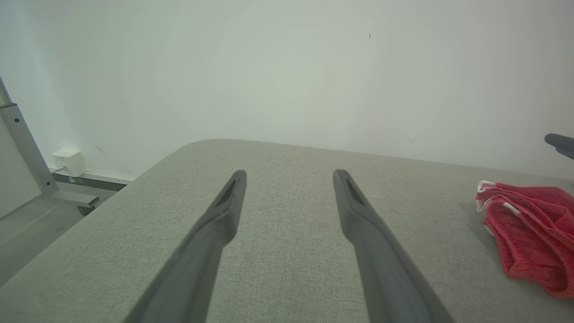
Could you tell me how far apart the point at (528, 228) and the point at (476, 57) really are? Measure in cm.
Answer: 49.4
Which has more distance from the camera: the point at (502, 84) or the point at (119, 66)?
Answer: point at (119, 66)
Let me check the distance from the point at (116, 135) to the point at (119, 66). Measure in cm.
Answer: 23.4
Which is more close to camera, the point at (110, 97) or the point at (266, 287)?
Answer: point at (266, 287)
